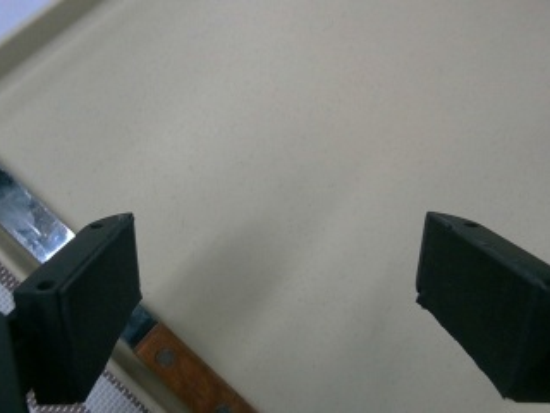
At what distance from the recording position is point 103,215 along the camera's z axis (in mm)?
138

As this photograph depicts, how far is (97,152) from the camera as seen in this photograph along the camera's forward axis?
0.468 ft

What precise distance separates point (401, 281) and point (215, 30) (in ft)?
0.445

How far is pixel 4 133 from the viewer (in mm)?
136

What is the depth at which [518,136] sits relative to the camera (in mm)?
185

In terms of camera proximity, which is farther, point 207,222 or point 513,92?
point 513,92

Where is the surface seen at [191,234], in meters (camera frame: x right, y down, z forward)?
(-0.033, 0.011, 0.143)

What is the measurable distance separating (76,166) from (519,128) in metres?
0.202

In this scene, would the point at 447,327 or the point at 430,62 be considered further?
the point at 430,62

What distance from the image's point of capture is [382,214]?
0.163m

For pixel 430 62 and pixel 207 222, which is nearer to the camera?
pixel 207 222

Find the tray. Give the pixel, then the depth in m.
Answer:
[332,129], 0.166 m

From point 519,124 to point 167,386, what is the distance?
19.6 cm

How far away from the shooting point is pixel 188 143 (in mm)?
151

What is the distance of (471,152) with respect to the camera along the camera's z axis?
0.586 ft

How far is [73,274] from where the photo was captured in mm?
65

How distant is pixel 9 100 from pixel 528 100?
0.772 ft

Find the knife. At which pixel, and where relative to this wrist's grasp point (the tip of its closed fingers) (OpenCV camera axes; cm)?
(38,228), offset (-9.0, 0.2, 1.9)

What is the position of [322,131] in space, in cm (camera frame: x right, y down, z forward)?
(2.0, -3.3, 16.5)
